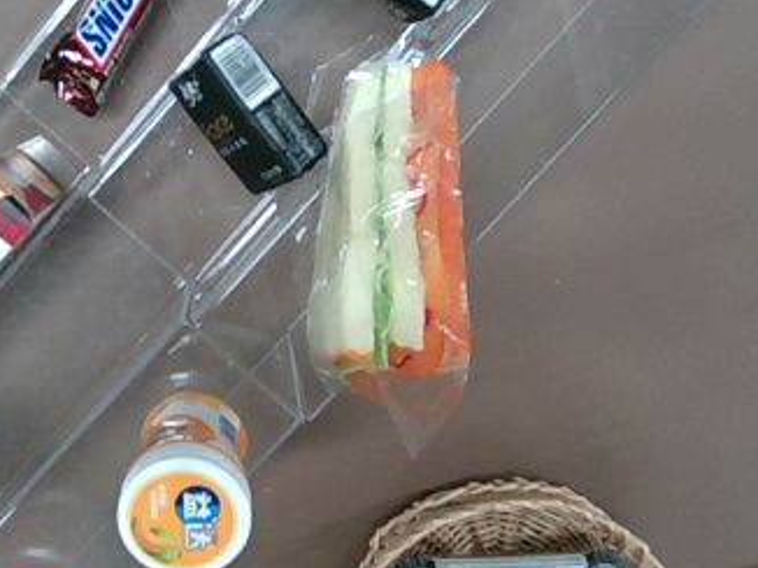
The longest visible dimension of the small black box at (231, 94) is 7.0 cm.
